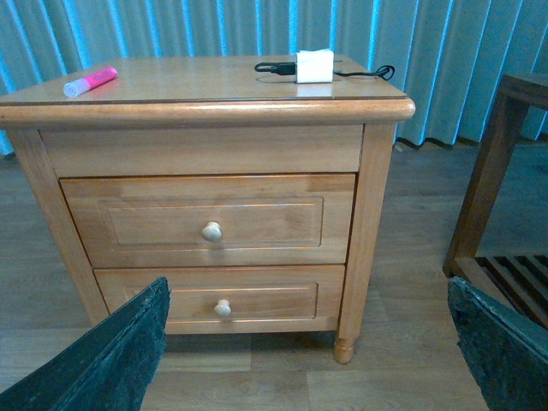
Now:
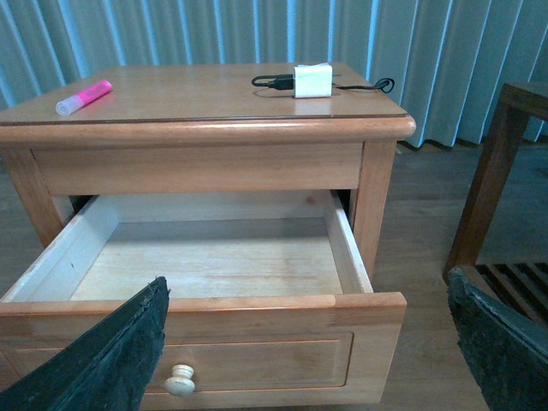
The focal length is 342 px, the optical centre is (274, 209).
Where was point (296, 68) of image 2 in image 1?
[298, 54]
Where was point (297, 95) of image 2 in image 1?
[299, 80]
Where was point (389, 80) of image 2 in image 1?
[389, 68]
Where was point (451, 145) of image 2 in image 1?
[452, 144]
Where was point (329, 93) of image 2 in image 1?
[330, 79]
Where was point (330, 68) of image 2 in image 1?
[331, 53]
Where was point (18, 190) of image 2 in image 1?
[25, 171]
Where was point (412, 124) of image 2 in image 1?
[411, 106]
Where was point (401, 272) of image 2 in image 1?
[401, 265]
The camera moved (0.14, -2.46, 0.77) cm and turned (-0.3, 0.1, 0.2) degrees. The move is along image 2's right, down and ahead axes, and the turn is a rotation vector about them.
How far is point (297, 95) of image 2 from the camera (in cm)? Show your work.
Same point in image 1: (299, 80)
Lens distortion: small
With the camera's turn undone = (299, 80) rotated by (0.3, -0.1, -0.2) degrees = (298, 78)
Parallax in y = 78 - 95 = -17 px
Pixels from centre = 78 - 209 = -131 px
Depth = (focal length * move down - pixels from centre * move ahead) / parallax = (342 * (-2.46) - (-131) * 0.77) / (-17) = (-841.32 - (-100.87)) / (-17) = -740.45 / (-17) = 43.6 cm
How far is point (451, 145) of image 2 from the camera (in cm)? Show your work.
Same point in image 1: (452, 144)
Lens distortion: small
With the camera's turn undone = (452, 144) rotated by (0.3, -0.1, -0.2) degrees = (451, 142)
Parallax in y = 142 - 145 = -3 px, too small to triangulate
Depth ≈ 178.3 cm
